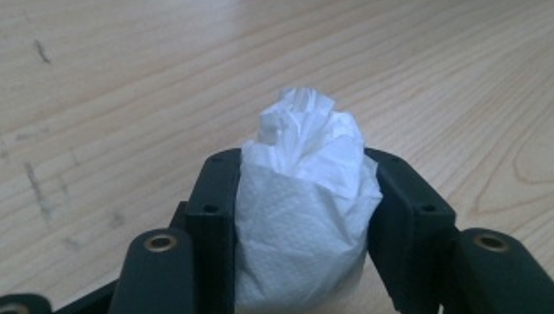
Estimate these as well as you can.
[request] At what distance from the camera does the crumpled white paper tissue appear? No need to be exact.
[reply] About 81 millimeters.
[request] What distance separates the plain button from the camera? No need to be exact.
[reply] Not found.
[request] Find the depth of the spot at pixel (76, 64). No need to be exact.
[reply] About 182 millimeters.
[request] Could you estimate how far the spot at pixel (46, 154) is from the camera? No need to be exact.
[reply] About 153 millimeters.
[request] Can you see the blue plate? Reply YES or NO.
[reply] NO.
